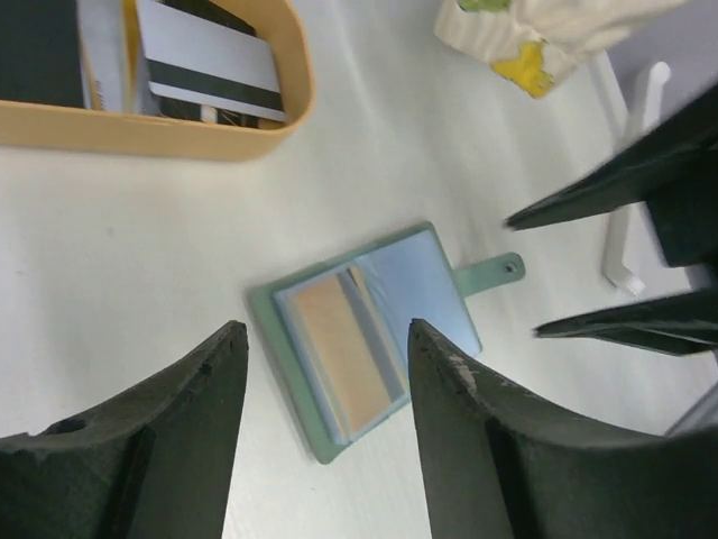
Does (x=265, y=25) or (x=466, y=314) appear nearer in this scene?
(x=265, y=25)

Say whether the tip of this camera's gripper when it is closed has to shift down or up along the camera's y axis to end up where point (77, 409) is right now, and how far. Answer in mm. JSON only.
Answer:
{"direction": "down", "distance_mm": 43}

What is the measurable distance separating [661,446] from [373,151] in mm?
323

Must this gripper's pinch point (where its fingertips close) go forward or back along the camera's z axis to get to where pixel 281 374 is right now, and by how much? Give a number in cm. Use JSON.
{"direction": "forward", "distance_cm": 11.9}

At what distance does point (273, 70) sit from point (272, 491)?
0.24 m

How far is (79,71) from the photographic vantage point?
0.21 m

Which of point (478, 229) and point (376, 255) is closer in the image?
point (376, 255)

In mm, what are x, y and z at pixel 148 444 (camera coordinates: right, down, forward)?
(-29, 24, 66)

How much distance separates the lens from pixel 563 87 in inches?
21.15

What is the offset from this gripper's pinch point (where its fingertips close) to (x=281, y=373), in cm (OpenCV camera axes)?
(-3.4, 3.9, 11.9)

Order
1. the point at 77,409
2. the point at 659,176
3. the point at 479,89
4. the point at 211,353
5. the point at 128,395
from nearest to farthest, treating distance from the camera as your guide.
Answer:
the point at 128,395 → the point at 211,353 → the point at 77,409 → the point at 659,176 → the point at 479,89

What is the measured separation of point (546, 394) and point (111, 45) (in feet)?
1.26

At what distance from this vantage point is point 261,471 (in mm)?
249

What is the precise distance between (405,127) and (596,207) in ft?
0.55

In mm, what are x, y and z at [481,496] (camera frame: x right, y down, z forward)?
(19, 36, 77)

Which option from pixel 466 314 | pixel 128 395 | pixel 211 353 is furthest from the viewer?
pixel 466 314

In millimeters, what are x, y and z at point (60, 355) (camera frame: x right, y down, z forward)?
(-133, 38, 207)

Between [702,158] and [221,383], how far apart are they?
0.23 metres

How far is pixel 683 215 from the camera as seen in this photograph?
24.2 cm

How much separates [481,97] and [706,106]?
0.26 meters

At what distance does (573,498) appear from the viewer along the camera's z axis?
5.2cm

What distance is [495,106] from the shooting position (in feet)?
1.48

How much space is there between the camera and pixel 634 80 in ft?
2.12

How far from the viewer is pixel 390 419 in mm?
305

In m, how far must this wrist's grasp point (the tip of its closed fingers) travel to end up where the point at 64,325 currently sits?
0.14

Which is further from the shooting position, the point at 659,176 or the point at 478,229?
the point at 478,229

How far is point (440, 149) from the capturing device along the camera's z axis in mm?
392
